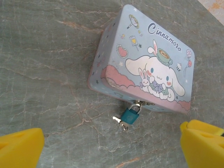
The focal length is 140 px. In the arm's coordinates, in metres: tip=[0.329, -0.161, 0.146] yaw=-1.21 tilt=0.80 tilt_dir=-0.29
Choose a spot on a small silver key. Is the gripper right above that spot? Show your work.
Small silver key: pixel (120, 122)
Spot straight below the gripper: (66, 120)
Offset right in the picture ≈ 0.100 m
Offset up in the picture ≈ -0.010 m
Picture right, in the arm's axes = (cos(yaw), sin(yaw)) = (cos(-1.21), sin(-1.21)) = (0.353, -0.936)
Picture up, in the arm's axes = (-sin(yaw), cos(yaw)) = (0.936, 0.353)
Move = offset right * picture right + offset up * picture up = 0.100 * (0.353, -0.936) + (-0.010) * (0.936, 0.353) = (0.026, -0.097) m
Target = tip + move = (0.329, -0.161) + (0.026, -0.097) = (0.355, -0.258) m
Length of the move = sqrt(0.026^2 + (-0.097)^2) = 0.100 m
Lined up (within 0.02 m)? 0.100 >= 0.02, so no
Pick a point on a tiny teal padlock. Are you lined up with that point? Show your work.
Tiny teal padlock: pixel (130, 115)
Spot straight below the gripper: (66, 120)
Offset right in the picture ≈ 0.101 m
Offset up in the picture ≈ 0.004 m
Picture right, in the arm's axes = (cos(yaw), sin(yaw)) = (cos(-1.21), sin(-1.21)) = (0.353, -0.936)
Picture up, in the arm's axes = (-sin(yaw), cos(yaw)) = (0.936, 0.353)
Move = offset right * picture right + offset up * picture up = 0.101 * (0.353, -0.936) + 0.004 * (0.936, 0.353) = (0.039, -0.093) m
Target = tip + move = (0.329, -0.161) + (0.039, -0.093) = (0.368, -0.254) m
Length of the move = sqrt(0.039^2 + (-0.093)^2) = 0.101 m
Lined up (within 0.02 m)? 0.101 >= 0.02, so no
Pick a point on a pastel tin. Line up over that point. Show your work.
Pastel tin: pixel (147, 60)
Spot straight below the gripper: (66, 120)
Offset right in the picture ≈ 0.098 m
Offset up in the picture ≈ 0.087 m
Picture right, in the arm's axes = (cos(yaw), sin(yaw)) = (cos(-1.21), sin(-1.21)) = (0.353, -0.936)
Picture up, in the arm's axes = (-sin(yaw), cos(yaw)) = (0.936, 0.353)
Move = offset right * picture right + offset up * picture up = 0.098 * (0.353, -0.936) + 0.087 * (0.936, 0.353) = (0.116, -0.061) m
Target = tip + move = (0.329, -0.161) + (0.116, -0.061) = (0.445, -0.222) m
Length of the move = sqrt(0.116^2 + (-0.061)^2) = 0.131 m
Already lined up (within 0.02 m)? 0.131 >= 0.02, so no
